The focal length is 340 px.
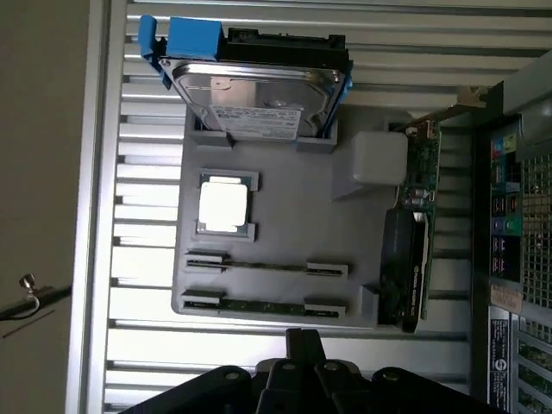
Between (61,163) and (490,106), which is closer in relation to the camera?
(490,106)

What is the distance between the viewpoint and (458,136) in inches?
12.90

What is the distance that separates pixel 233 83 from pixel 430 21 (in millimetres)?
256

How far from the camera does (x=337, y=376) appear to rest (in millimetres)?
103

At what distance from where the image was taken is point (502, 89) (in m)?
0.275

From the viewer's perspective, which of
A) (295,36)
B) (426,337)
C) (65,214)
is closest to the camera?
(295,36)

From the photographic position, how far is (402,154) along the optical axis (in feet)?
0.600

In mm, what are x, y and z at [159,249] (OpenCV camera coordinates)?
(-111, 37, 328)

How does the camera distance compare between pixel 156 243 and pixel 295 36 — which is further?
pixel 156 243

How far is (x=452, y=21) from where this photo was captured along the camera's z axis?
1.092 feet

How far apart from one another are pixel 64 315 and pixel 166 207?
3.931ft

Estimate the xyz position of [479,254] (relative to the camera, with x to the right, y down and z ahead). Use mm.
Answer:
(188, 39, 309)

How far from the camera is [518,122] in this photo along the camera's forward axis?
0.276 metres

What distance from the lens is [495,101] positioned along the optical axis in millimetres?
284

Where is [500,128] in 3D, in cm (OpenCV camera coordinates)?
(20.0, -7.3, 29.7)

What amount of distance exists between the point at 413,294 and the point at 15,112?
1563 mm

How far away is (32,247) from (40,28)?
2.741ft

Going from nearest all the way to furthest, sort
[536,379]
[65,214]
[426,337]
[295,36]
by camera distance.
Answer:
1. [295,36]
2. [536,379]
3. [426,337]
4. [65,214]

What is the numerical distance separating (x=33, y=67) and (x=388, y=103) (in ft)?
4.826

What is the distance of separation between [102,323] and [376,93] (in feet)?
1.146

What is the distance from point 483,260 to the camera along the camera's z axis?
1.011 ft

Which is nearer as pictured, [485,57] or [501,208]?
[501,208]

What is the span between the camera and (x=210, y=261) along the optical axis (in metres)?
0.298
